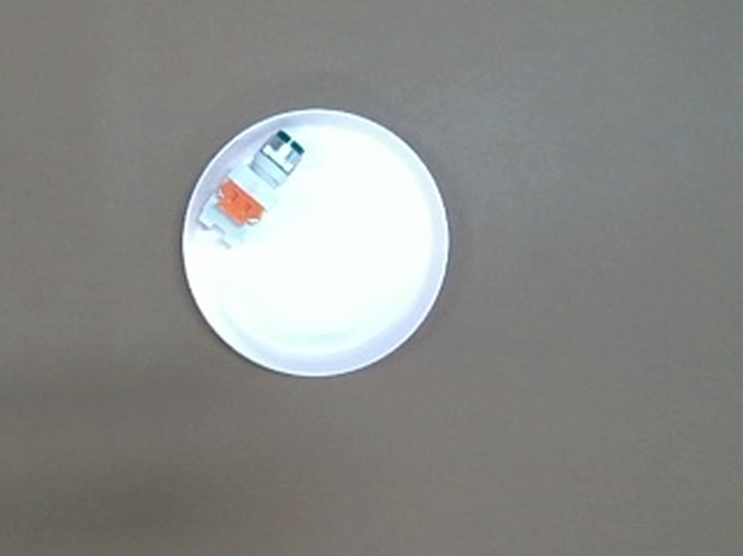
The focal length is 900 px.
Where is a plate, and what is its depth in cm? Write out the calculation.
Position in the image: (331, 282)
Opposite edges: (222, 149), (408, 335)
Span in pixels = √((408 - 222)² + (335 - 149)²) = 263 px
Physical span ≈ 18.5 cm
Distance from the camera = focal length × physical span / span in pixels = 900 × 18.5 / 263 = 63.3 cm
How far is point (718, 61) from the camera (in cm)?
61.5
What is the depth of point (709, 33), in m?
0.614
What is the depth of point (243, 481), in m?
0.663
